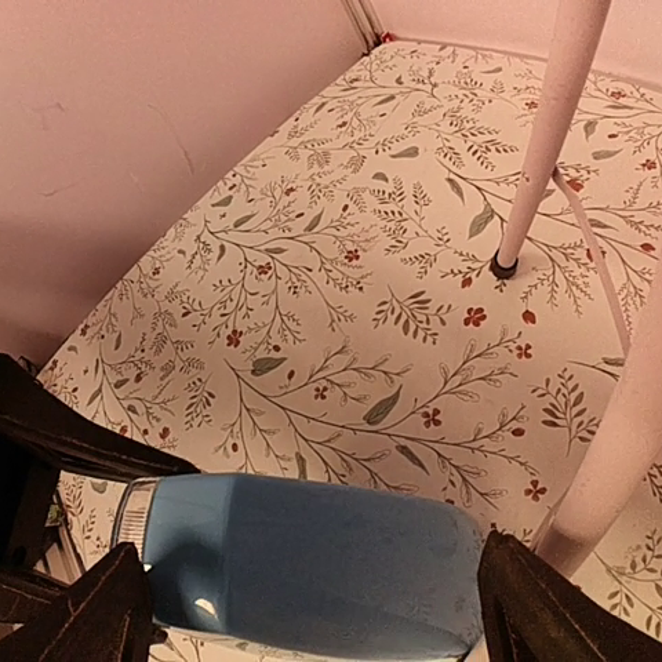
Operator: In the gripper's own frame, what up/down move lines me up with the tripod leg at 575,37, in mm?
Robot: 117 up
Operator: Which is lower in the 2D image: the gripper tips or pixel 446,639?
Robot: pixel 446,639
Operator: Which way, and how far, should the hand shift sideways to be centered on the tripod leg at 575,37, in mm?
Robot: 72 to the right
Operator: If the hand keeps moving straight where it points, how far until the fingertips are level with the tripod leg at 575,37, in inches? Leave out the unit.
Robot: 2.3
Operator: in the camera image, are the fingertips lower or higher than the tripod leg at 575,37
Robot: lower
